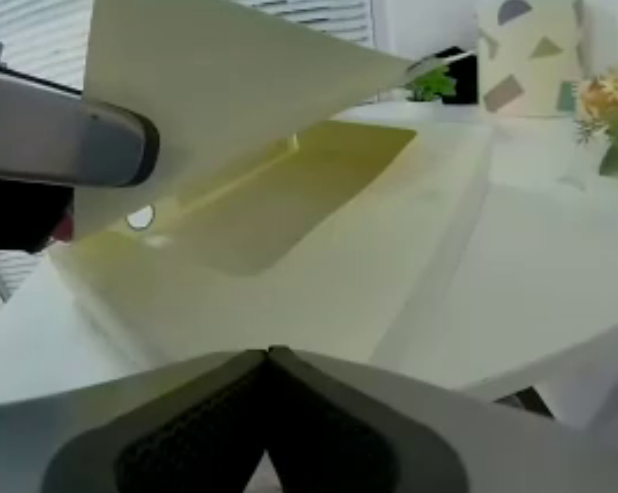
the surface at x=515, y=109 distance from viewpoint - 0.487 m
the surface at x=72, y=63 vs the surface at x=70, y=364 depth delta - 0.340 m
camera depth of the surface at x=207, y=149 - 0.114 m
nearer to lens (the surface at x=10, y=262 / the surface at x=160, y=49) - the surface at x=160, y=49
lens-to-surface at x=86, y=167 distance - 0.085 m
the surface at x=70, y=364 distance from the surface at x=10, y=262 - 0.819 m
